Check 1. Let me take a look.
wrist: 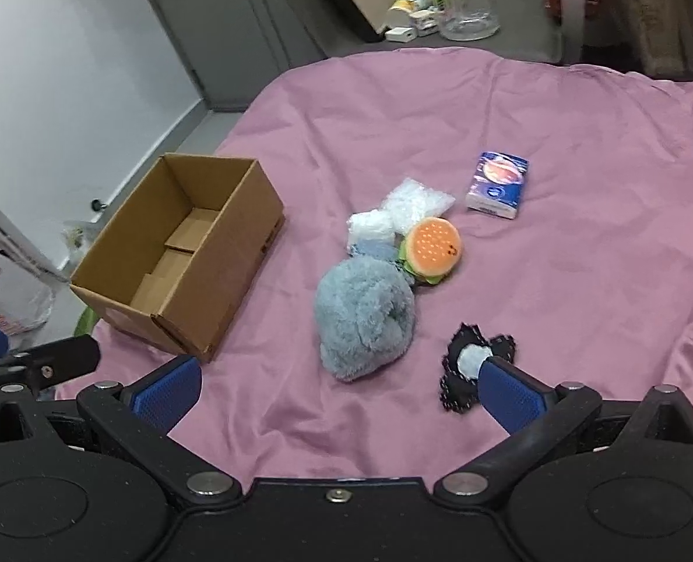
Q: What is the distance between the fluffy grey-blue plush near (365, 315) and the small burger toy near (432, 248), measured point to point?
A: Roughly 3.8 inches.
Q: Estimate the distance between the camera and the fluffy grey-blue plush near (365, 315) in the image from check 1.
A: Around 12.0 inches.
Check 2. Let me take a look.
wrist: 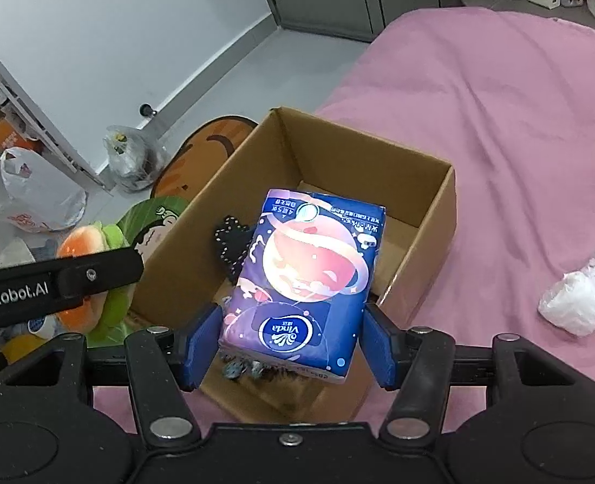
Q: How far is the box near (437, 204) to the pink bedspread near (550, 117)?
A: Just about 8.2 inches.
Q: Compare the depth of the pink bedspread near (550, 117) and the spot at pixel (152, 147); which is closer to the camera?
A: I'd say the pink bedspread near (550, 117).
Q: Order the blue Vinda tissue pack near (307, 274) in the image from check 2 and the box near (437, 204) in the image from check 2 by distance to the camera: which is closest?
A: The blue Vinda tissue pack is closer.
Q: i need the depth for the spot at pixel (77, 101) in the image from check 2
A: I'd estimate 39.2 inches.
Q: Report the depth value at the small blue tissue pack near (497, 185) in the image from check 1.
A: Estimated at 15.6 inches.
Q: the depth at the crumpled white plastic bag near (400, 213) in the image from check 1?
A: Its depth is about 16.1 inches.
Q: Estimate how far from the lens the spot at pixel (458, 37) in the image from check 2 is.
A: Around 15.9 inches.
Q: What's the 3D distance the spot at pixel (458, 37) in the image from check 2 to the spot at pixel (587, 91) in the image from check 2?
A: ~6.5 inches
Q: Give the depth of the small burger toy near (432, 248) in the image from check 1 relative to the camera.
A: Approximately 14.3 inches.
